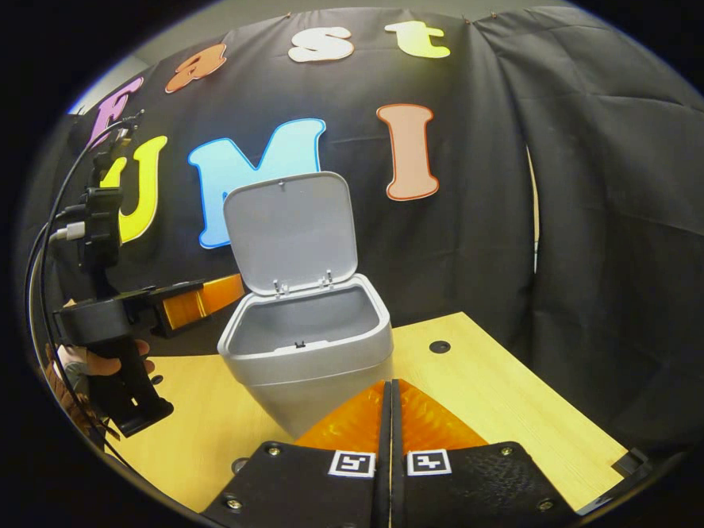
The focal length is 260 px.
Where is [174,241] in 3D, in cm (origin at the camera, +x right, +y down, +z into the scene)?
(-47.3, -7.1, 54.3)

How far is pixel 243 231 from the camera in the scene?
0.353 meters

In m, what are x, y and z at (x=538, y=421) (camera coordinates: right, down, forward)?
(0.306, 0.308, 0.261)

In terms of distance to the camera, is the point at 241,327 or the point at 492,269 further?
the point at 492,269

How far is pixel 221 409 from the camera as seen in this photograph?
17.43 inches

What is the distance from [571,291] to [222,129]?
100.1 cm

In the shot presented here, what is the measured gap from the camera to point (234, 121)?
1.594 ft

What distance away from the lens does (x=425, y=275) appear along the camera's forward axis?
68.0 cm

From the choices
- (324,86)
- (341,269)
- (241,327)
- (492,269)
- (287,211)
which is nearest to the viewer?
(241,327)

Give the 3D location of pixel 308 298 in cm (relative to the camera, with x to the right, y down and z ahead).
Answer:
(-7.2, 6.4, 40.9)

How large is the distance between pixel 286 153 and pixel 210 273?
0.379 meters

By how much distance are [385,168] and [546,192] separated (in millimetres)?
417

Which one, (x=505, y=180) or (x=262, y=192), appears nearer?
(x=262, y=192)

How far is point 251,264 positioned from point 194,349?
542 millimetres

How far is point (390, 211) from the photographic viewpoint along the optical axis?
608 millimetres

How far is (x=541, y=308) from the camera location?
569 millimetres

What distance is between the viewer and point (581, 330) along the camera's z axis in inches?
17.23

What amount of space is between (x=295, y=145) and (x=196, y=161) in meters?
0.260

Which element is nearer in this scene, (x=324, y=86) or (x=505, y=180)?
(x=324, y=86)

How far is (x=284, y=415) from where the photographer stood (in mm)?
270

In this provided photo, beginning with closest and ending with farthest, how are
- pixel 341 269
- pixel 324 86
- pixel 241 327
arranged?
1. pixel 241 327
2. pixel 341 269
3. pixel 324 86

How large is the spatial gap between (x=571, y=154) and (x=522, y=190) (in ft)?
0.635

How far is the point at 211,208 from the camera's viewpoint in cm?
53.1
